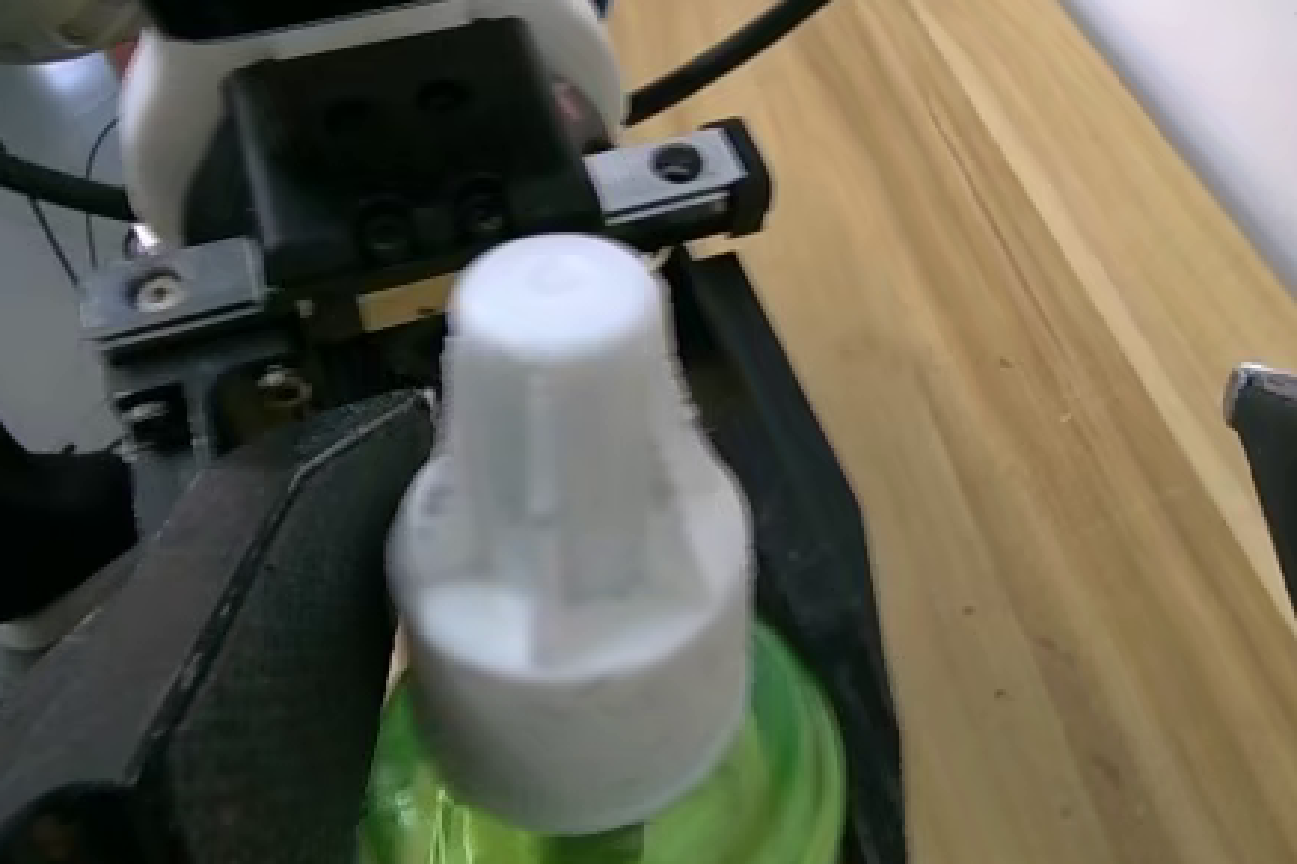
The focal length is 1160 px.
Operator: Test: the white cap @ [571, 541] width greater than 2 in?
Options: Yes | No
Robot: No
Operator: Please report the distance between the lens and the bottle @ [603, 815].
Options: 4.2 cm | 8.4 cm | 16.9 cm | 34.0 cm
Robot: 8.4 cm
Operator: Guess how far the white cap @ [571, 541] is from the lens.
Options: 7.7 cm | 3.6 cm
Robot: 7.7 cm
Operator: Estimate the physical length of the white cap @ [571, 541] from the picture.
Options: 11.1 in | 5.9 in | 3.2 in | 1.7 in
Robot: 1.7 in
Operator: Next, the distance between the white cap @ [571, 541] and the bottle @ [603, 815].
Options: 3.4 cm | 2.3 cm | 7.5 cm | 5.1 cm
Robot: 2.3 cm
